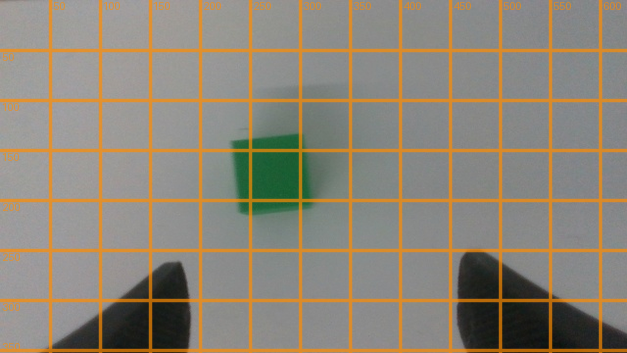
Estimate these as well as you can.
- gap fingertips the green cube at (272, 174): 17.8cm.
